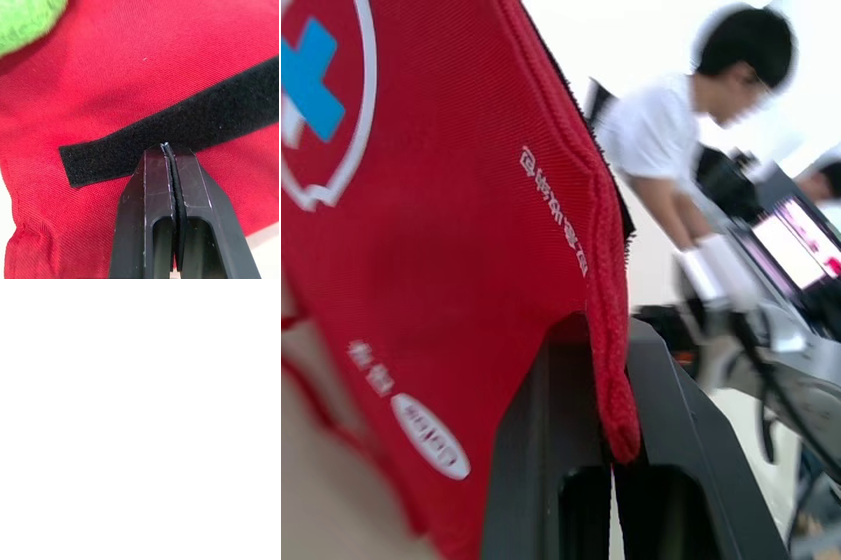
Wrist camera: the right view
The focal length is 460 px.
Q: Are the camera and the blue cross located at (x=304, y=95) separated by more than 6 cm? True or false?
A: True
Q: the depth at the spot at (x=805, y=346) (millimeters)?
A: 315 mm
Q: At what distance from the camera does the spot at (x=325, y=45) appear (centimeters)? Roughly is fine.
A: 14 cm
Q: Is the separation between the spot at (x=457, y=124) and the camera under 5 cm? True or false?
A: False
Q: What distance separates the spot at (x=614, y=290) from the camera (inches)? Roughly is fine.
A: 3 in
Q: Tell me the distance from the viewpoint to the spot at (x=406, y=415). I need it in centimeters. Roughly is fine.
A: 16 cm
